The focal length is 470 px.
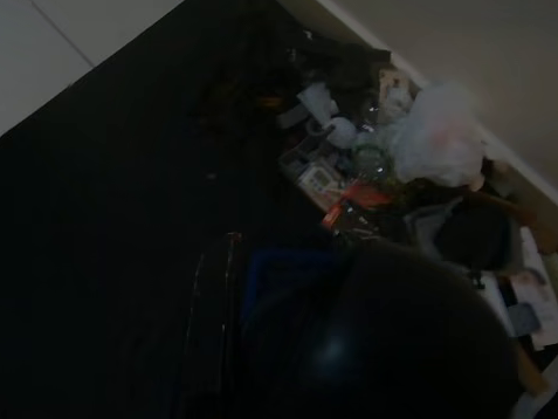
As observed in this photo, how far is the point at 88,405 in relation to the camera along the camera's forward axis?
1.997 ft

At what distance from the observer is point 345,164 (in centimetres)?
66.7

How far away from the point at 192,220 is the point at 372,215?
25.7 centimetres

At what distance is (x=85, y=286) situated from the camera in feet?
2.112

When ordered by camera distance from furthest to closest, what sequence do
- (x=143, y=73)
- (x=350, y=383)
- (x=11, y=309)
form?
(x=143, y=73) > (x=11, y=309) > (x=350, y=383)

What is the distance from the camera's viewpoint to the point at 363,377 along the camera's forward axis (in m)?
0.073

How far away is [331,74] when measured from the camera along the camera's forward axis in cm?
69.1

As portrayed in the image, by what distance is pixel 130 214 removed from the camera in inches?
26.37

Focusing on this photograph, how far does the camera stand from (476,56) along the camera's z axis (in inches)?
22.28

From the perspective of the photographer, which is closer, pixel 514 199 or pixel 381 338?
pixel 381 338

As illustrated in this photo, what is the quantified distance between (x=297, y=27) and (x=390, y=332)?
2.398 feet

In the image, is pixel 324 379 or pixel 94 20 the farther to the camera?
pixel 94 20

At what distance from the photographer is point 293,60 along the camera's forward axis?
713 millimetres

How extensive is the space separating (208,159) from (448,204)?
0.349 metres

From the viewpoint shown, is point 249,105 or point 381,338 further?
point 249,105

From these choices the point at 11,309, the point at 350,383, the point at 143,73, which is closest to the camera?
the point at 350,383

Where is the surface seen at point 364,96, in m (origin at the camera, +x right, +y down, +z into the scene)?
(0.123, -0.164, 0.684)

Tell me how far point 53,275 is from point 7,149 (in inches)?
8.25

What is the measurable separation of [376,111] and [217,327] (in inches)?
24.57

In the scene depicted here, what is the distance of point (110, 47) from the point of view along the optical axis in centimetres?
74.1

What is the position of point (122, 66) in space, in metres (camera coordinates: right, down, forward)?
(-0.249, -0.227, 0.726)

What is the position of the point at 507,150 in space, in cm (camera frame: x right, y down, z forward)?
(30.2, -7.9, 63.3)

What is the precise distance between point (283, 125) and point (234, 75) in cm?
10.1
